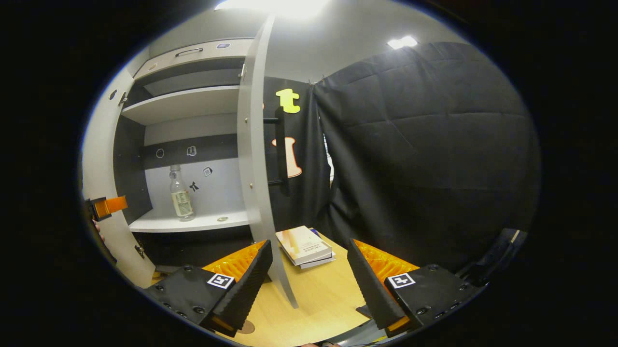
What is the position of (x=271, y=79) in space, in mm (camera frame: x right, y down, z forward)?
(-309, -887, 959)

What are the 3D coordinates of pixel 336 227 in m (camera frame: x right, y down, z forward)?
(0.196, 0.420, 1.061)

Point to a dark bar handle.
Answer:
[279,149]

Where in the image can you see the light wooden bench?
(318,299)

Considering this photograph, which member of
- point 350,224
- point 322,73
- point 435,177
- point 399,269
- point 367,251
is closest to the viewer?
point 399,269

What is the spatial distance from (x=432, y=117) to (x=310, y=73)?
4.036 feet

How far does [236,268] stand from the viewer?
81 millimetres

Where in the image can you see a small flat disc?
(223,218)

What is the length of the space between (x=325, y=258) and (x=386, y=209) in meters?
0.45

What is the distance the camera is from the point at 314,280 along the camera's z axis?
0.47 meters

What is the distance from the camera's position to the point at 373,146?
2.477ft

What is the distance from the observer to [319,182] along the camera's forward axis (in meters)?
1.11

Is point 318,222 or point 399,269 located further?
point 318,222

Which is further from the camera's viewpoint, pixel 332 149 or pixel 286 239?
pixel 332 149

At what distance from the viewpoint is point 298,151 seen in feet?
3.45

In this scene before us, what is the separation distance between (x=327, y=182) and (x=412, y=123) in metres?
0.76

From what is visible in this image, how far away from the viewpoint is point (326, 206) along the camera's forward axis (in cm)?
113.9

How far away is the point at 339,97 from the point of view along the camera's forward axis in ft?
3.00

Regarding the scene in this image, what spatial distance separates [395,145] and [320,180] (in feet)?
2.00

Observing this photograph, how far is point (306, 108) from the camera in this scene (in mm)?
1125
